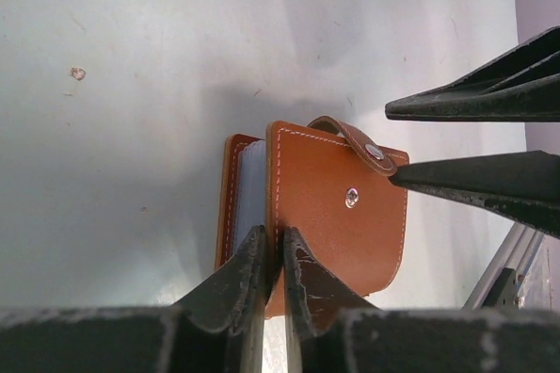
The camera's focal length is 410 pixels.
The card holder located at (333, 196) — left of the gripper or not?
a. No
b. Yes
a
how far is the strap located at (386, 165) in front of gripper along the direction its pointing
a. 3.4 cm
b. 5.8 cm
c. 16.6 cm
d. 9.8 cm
a
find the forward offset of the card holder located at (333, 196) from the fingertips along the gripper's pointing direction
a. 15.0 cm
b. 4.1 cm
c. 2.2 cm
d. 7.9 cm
c
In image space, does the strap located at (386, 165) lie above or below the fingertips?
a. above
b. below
a
